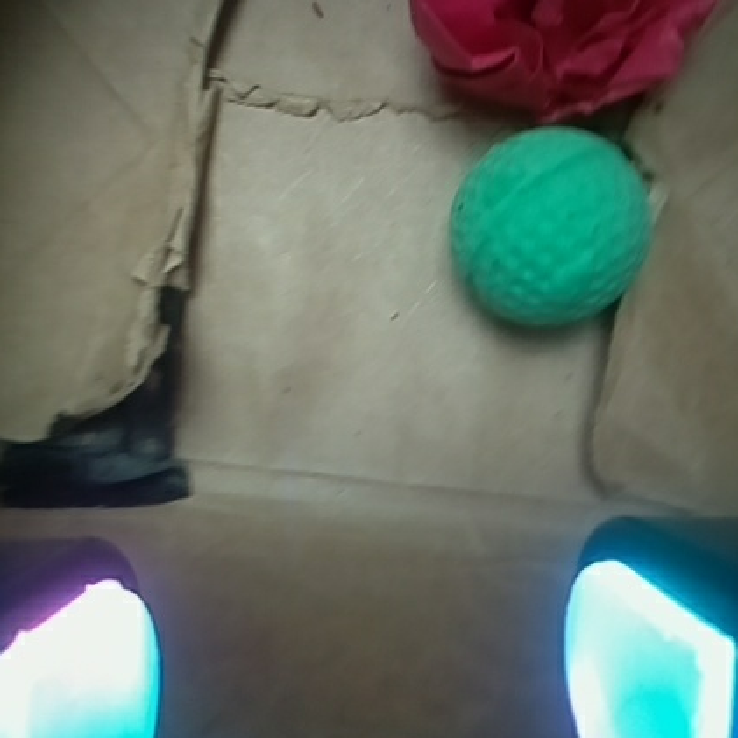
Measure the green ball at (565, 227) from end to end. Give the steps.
Real size ≈ 3.7 cm
Edges: (451, 227), (651, 227)
Size in the image = 651 - 451 = 200 px
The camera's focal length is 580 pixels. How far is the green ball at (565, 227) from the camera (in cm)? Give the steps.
Depth = focal length × real size / size in the image = 580 × 3.7 / 200 = 10.7 cm
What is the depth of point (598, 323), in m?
0.131
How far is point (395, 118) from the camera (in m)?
0.134
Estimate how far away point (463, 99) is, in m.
0.132
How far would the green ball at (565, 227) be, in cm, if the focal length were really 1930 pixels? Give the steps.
Depth = focal length × real size / size in the image = 1930 × 3.7 / 200 = 35.7 cm
